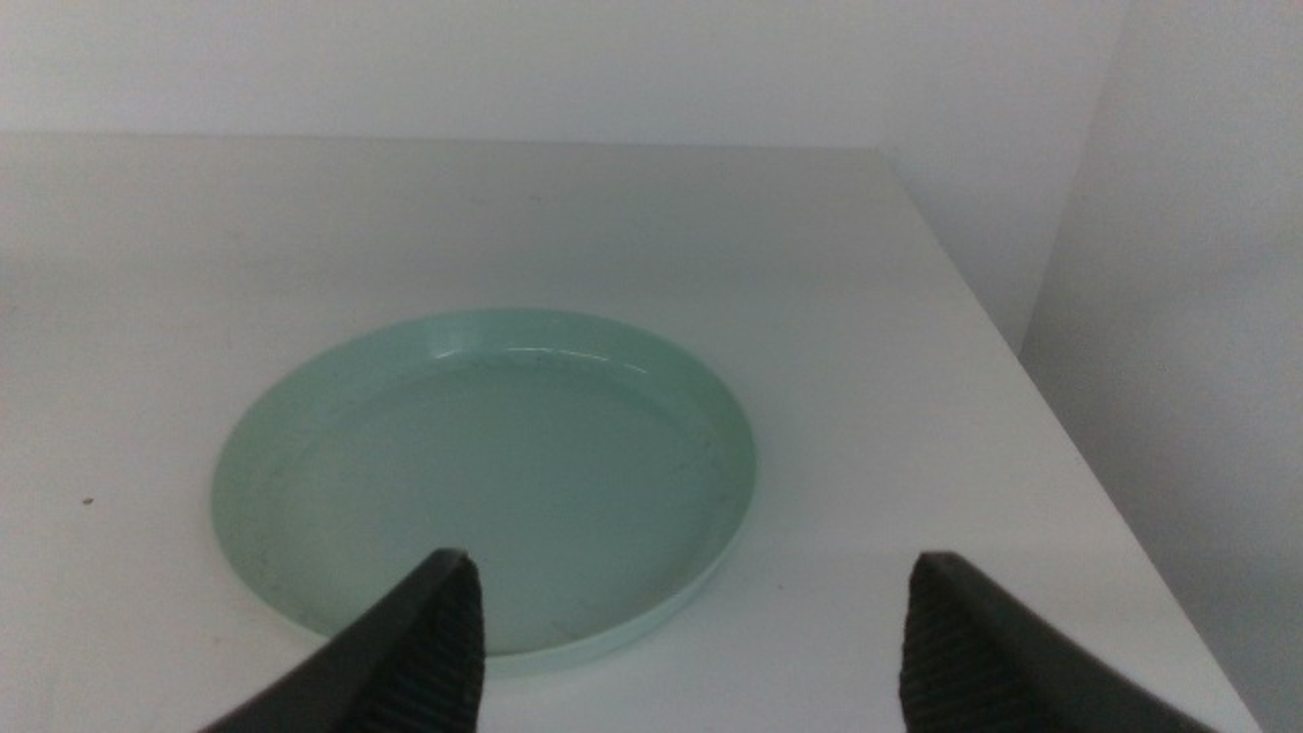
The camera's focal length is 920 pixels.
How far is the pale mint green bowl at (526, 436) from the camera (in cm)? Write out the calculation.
Actual span ≈ 18.5 cm
Edge pixels: (240, 424), (733, 539)
Span in the image = √((733 - 240)² + (539 - 424)²) = 506 px
Distance from the camera = focal length · actual span / span in the image = 920 · 18.5 / 506 = 33.6 cm
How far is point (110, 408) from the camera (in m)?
0.369
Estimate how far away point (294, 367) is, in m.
0.397
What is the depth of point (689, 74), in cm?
59.5
